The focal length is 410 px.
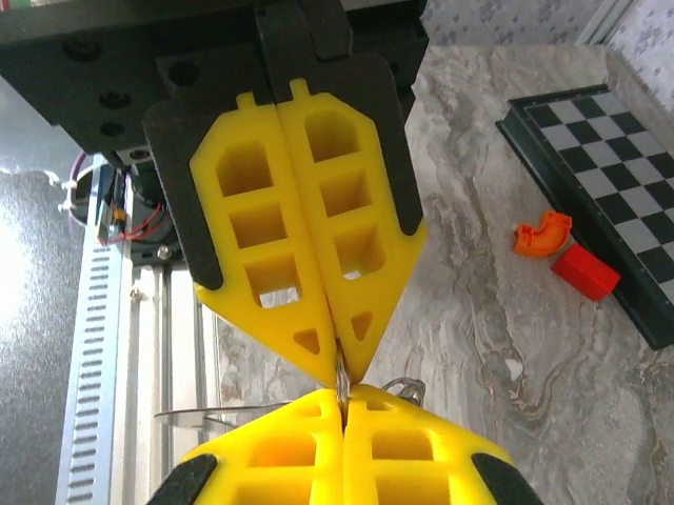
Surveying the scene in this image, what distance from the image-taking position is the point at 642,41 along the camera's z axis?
27.97 inches

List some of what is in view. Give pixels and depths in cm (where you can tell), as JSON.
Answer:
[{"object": "keyring", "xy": [405, 388]}, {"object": "key", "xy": [342, 381], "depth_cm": 8.8}]

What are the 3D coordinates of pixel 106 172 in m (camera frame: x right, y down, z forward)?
(-0.273, -0.096, 0.481)

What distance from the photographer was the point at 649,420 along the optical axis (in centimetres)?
40.9

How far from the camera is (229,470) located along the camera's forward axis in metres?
0.060

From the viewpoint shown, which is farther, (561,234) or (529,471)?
(561,234)

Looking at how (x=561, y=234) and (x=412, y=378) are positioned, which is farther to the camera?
(x=561, y=234)

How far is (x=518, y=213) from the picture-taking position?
52.0cm

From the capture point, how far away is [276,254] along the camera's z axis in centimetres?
8.4

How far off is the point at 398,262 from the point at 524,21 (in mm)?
838

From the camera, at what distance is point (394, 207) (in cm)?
8.9

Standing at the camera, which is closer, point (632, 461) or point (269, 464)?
point (269, 464)

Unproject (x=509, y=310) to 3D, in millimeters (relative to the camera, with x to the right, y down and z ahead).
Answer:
(188, 64, 451)

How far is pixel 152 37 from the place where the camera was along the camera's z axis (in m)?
0.084

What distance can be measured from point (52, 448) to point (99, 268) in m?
0.168

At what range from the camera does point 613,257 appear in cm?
46.6

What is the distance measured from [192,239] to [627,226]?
540mm

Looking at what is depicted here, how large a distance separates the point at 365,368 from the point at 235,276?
3.5cm
